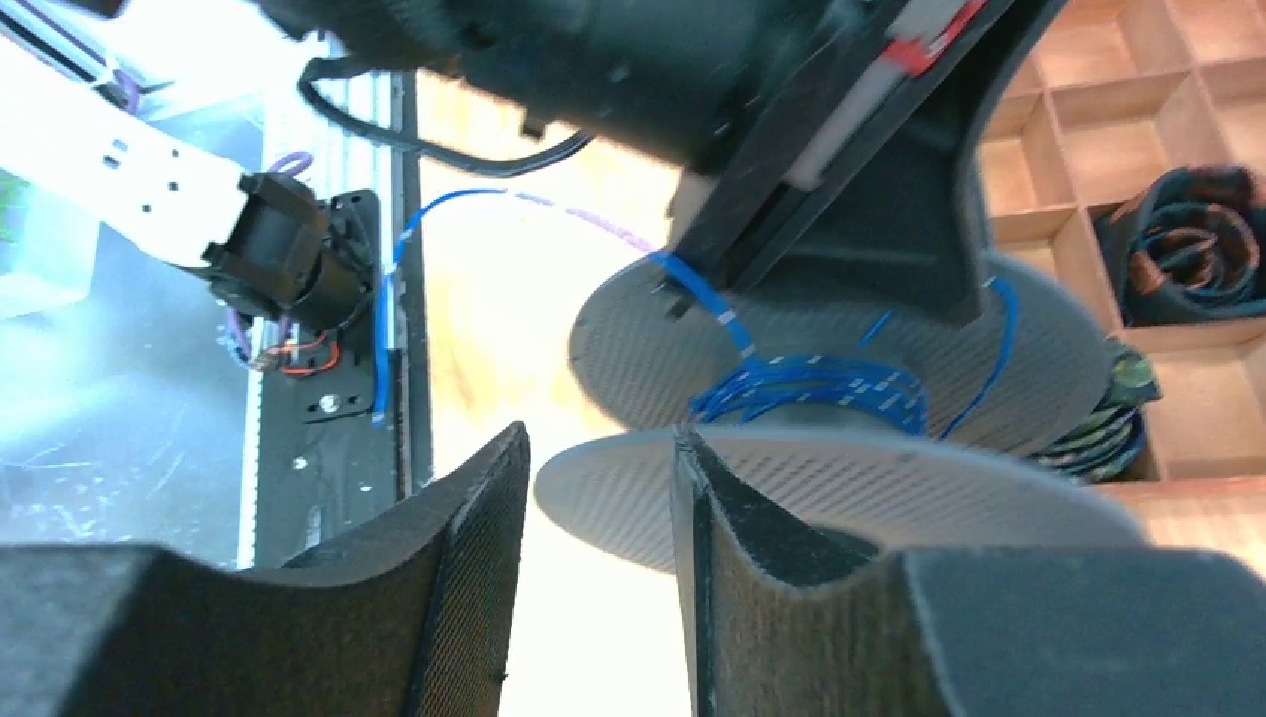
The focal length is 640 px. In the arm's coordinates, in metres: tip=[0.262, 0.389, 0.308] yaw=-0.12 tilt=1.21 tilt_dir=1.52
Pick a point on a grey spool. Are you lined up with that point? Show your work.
Grey spool: pixel (903, 492)
Going straight down, the gripper lands at: (622, 457)
Offset right in the picture ≈ 0.071 m
Offset up in the picture ≈ -0.011 m
Picture right, in the arm's axes = (cos(yaw), sin(yaw)) = (cos(-0.12), sin(-0.12)) = (0.993, -0.120)
Picture up, in the arm's axes = (-sin(yaw), cos(yaw)) = (0.120, 0.993)
Move = offset right × picture right + offset up × picture up = 0.071 × (0.993, -0.120) + (-0.011) × (0.120, 0.993) = (0.069, -0.019) m
New position = tip + move = (0.262, 0.389) + (0.069, -0.019) = (0.331, 0.370) m
Length of the move = √(0.069² + (-0.019)²) = 0.072 m
Lined up (within 0.02 m)? 0.072 ≥ 0.02, so no
